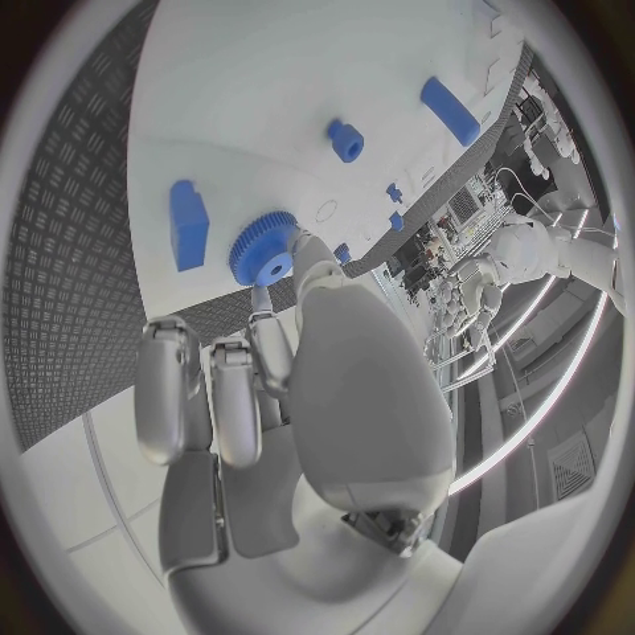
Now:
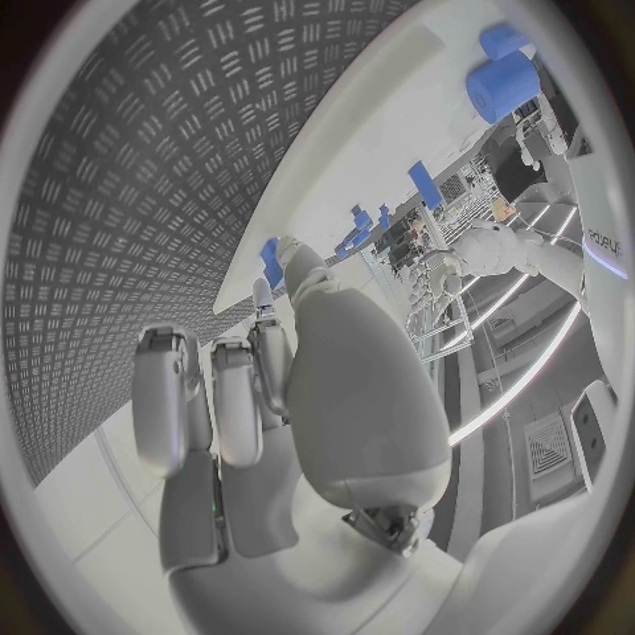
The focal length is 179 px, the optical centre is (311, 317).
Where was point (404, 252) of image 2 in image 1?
[419, 274]
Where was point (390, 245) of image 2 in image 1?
[405, 268]
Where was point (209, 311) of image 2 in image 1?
[135, 313]
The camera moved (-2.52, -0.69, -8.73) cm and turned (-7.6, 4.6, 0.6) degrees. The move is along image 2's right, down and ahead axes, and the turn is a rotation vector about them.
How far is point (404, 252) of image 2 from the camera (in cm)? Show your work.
Same point in image 1: (419, 274)
Lens distortion: too large to triangulate
Depth by eye ≈ 177.6 cm
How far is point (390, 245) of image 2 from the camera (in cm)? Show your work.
Same point in image 1: (405, 268)
Lens distortion: too large to triangulate
Depth by eye ≈ 183.9 cm
